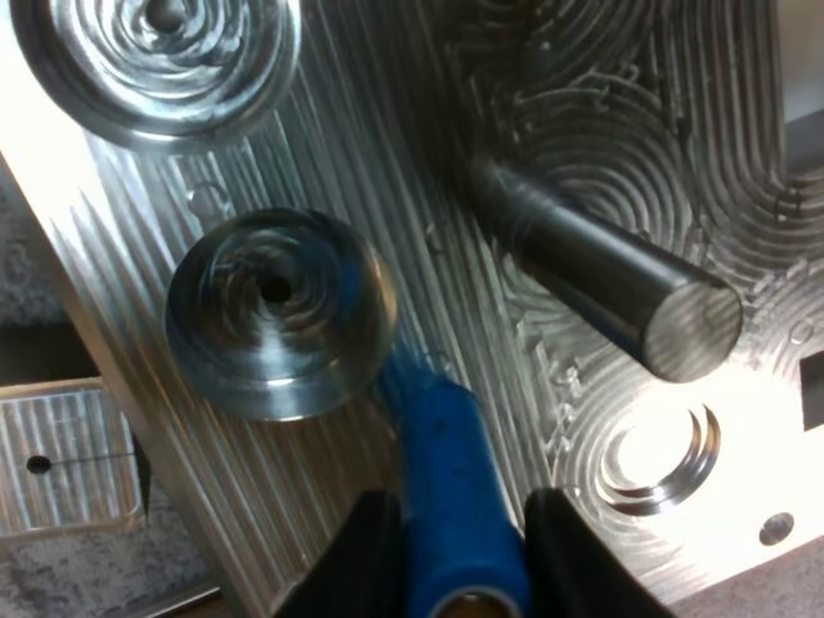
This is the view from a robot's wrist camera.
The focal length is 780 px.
- Does the round pocket measure wider than 0.03 m across?
= Yes.
- How much jaw opening does the steel pin require (meters)? Leave out the unit.
= 0.016
- how long is the steel pin
(Unit: meters) Leave out the unit.
= 0.051
- what depth is the blue cylinder at
(Unit: meters) Leave out the unit.
= 0.117
